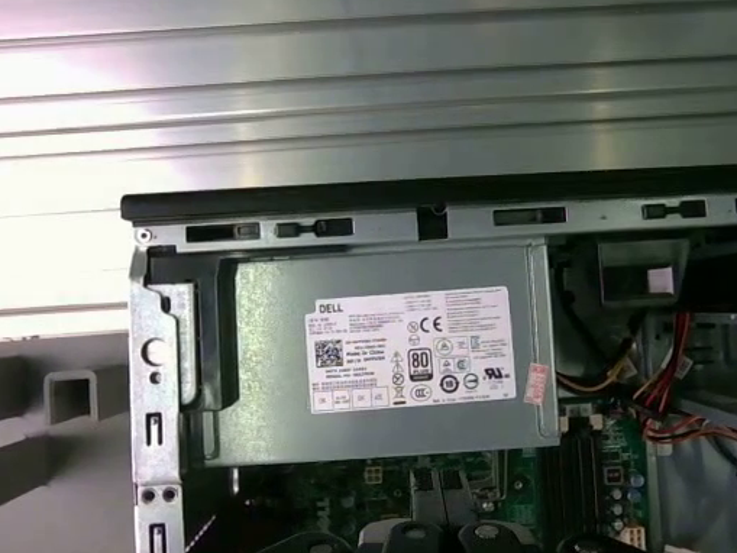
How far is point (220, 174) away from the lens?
383 mm

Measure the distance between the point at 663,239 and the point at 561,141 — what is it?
178mm

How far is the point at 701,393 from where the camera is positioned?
0.323 m

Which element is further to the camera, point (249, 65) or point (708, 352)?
point (249, 65)

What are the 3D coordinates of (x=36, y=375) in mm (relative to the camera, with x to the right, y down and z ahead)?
(-212, 63, 377)

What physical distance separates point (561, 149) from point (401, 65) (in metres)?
0.121

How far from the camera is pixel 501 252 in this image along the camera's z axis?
21.5 cm

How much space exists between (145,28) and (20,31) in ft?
0.273

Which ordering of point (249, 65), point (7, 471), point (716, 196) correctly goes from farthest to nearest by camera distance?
point (249, 65), point (7, 471), point (716, 196)

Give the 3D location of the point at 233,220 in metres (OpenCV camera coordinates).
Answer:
(-0.049, -0.020, 0.211)

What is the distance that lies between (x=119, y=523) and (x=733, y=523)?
393 mm

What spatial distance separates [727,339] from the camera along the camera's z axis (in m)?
0.349

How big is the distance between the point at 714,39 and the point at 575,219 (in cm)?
27.2

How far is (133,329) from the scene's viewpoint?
0.674 feet

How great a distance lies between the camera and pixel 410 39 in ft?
1.256

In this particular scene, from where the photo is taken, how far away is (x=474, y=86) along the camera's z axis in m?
0.379

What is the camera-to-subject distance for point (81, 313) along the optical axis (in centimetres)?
38.2

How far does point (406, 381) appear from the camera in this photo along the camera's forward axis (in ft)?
0.705

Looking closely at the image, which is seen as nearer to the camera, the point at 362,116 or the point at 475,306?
the point at 475,306

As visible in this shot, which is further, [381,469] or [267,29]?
[267,29]

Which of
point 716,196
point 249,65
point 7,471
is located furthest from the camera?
point 249,65

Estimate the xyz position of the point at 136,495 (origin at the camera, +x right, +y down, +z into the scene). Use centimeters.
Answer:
(-8.0, 7.6, 20.2)

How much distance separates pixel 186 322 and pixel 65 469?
9.20 inches
